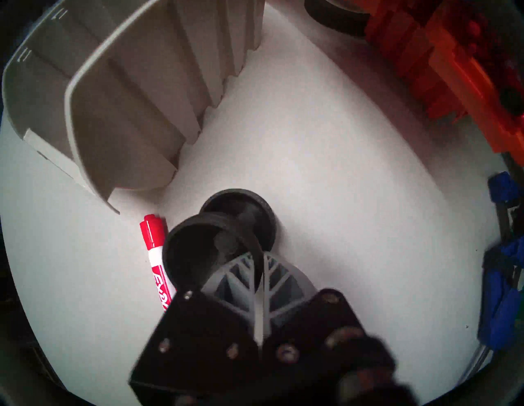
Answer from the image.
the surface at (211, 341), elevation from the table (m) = 0.108
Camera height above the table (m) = 0.171
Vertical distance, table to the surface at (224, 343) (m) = 0.108
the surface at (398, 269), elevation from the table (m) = 0.000
